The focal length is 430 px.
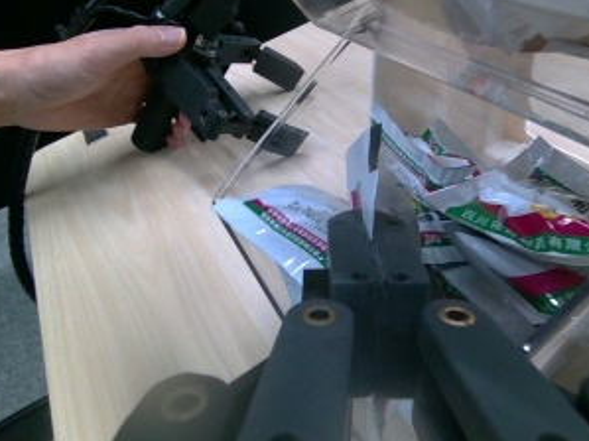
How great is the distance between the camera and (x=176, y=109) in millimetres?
342

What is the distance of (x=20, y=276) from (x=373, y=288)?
428 mm

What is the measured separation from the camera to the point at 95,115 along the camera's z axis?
12.96 inches

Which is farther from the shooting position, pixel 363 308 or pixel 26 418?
pixel 26 418

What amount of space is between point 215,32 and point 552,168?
0.23 metres

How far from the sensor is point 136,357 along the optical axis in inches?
9.37

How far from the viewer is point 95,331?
0.26 m

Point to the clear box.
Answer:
(540, 73)

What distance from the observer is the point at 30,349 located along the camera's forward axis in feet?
3.96

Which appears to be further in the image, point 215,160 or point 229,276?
point 215,160

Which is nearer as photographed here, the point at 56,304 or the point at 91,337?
the point at 91,337

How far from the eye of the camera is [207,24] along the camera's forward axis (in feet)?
0.94

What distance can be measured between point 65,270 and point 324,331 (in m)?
0.28

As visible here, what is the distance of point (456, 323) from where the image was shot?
0.07 meters

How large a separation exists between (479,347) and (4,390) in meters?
1.38

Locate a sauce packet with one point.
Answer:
(363, 170)

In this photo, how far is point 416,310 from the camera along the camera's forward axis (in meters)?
0.08

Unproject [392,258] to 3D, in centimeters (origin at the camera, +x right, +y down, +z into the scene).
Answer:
(2.1, 0.8, 8.8)

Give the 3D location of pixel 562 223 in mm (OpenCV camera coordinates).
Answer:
(81, 1, 124)
